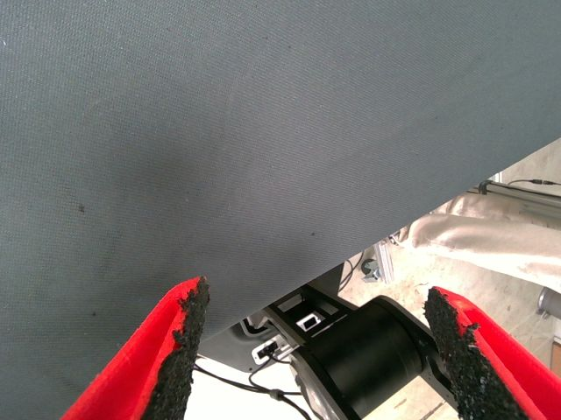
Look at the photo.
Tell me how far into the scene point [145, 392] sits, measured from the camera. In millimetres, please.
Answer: The camera depth at point [145, 392] is 63 mm.
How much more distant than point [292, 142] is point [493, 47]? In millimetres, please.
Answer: The offset in depth of point [493, 47] relative to point [292, 142] is 43 mm.
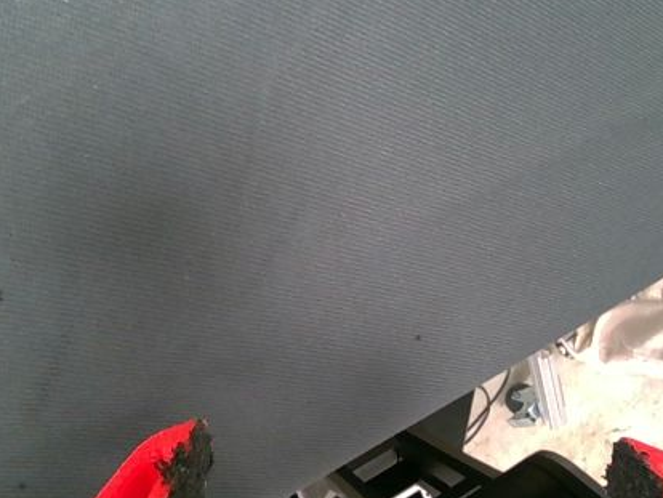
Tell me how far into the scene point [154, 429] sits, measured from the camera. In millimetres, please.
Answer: The camera depth at point [154, 429] is 155 mm.
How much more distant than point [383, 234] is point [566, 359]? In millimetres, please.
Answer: The offset in depth of point [566, 359] relative to point [383, 234] is 1149 mm.
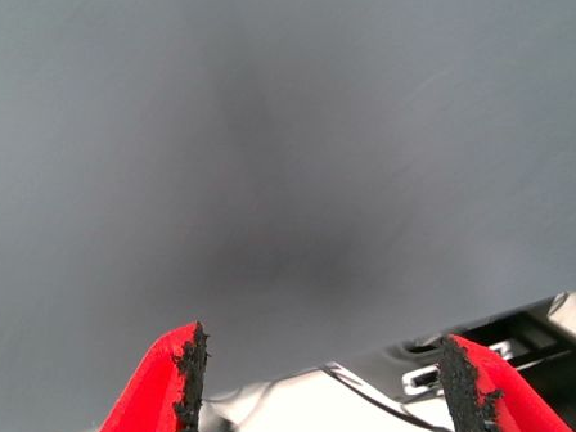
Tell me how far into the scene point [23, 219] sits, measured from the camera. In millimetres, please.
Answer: The camera depth at point [23, 219] is 191 mm.
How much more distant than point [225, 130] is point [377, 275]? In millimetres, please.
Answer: The offset in depth of point [377, 275] relative to point [225, 130] is 29 mm.
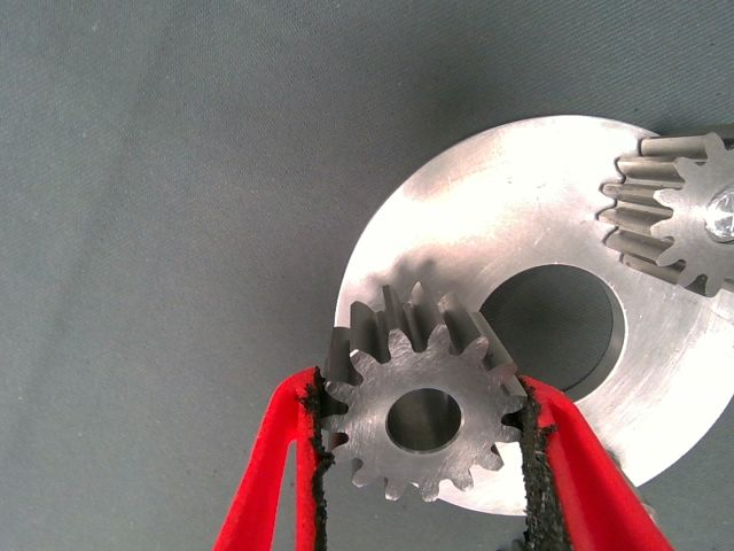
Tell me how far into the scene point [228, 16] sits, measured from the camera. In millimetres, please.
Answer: The camera depth at point [228, 16] is 124 mm.
